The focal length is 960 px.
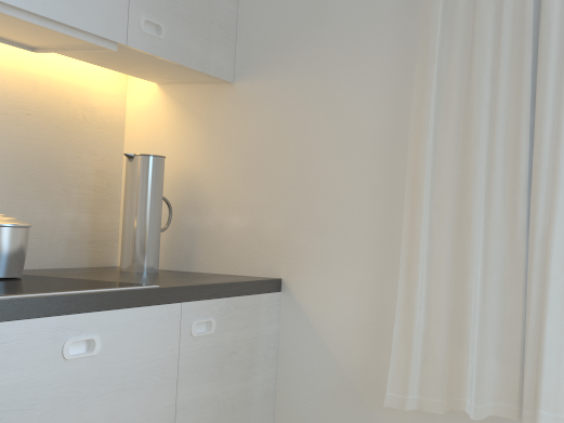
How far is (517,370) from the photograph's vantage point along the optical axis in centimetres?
254

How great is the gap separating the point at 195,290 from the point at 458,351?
0.74m

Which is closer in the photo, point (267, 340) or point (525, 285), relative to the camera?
point (525, 285)

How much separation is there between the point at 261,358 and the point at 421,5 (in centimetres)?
113

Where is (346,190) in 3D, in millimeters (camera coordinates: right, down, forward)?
(195, -62, 2860)

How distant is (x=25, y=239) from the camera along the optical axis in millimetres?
2319

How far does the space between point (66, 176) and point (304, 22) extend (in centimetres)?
86

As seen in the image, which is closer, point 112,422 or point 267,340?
point 112,422

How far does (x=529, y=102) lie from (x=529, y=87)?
0.04 metres

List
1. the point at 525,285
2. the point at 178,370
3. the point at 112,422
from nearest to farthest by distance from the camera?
the point at 112,422 → the point at 178,370 → the point at 525,285

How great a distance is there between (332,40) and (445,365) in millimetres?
1024

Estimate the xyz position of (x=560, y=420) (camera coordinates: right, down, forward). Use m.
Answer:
(0.72, 0.54, 2.45)

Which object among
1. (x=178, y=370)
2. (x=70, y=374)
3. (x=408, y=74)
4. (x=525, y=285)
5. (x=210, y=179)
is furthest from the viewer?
(x=210, y=179)

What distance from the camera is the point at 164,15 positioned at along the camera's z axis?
2.64m

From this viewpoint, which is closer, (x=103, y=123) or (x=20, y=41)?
(x=20, y=41)

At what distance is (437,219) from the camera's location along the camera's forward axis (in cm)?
268

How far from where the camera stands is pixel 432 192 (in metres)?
2.69

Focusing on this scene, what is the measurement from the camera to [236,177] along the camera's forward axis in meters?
3.01

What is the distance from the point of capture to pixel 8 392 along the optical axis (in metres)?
1.82

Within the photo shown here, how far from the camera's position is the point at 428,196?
269 cm

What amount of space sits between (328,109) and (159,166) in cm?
54

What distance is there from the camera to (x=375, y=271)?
111 inches

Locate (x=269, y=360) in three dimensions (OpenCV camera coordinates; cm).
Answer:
(-4, 45, 288)
